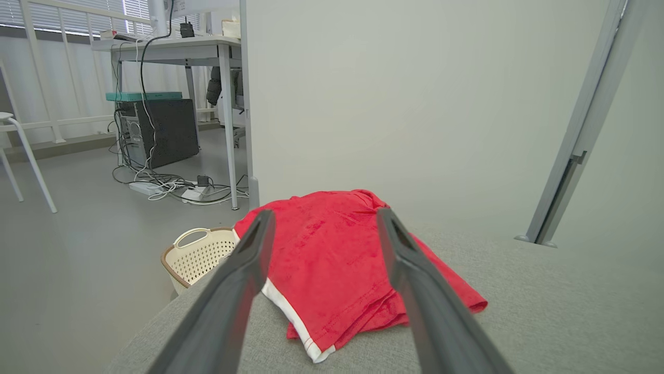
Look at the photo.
How far into the scene is pixel x=232, y=212, counting from the camera? Reply in plain English.
Maybe 55.5 inches.

please estimate depth for the black computer tower at x=166, y=130
Reply in plain English.
Depth: 78.3 inches.

What's the z-distance of pixel x=327, y=50 from the camera? Reply in plain English.
Looks like 30.8 inches.

What's the extra depth of pixel x=54, y=188 beyond pixel x=342, y=358? Reply in plain English.
Estimated 51.2 inches.

In this photo, does pixel x=290, y=98 lie less than 74 inches from the point the shot was taken from?
yes

Camera-to-pixel x=50, y=125 range? Reply in plain English.
Approximately 82.7 inches.

Work out how far pixel x=312, y=128 is from the camera's viewpoint. Reply in plain English.
35.2 inches, roughly.

